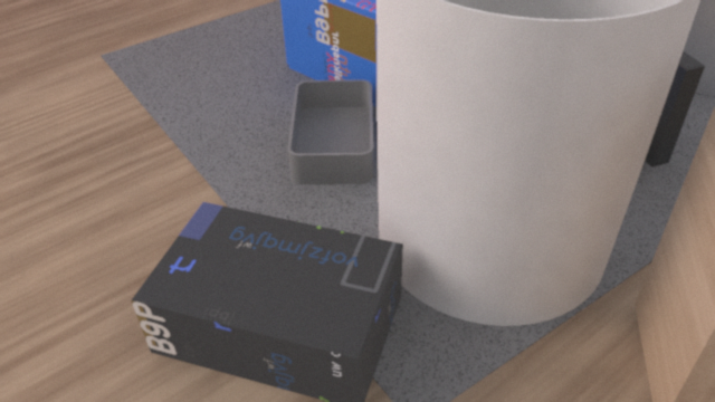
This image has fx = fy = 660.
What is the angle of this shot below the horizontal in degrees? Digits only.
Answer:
42
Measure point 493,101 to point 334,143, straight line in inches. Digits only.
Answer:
7.5
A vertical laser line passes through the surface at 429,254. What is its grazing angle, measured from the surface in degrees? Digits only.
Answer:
1
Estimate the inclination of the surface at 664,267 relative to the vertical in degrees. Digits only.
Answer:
0
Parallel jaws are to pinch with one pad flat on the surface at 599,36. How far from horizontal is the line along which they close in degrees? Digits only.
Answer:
0
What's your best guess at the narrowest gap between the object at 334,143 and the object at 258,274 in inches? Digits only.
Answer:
2.5
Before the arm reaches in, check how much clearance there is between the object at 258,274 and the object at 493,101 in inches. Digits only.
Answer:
0.2
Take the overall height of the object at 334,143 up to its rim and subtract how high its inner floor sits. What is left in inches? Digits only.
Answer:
0.8
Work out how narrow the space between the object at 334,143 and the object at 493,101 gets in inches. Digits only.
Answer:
0.7
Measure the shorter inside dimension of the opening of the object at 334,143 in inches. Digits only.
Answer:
1.8
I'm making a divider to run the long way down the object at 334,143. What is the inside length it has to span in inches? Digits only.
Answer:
3.0
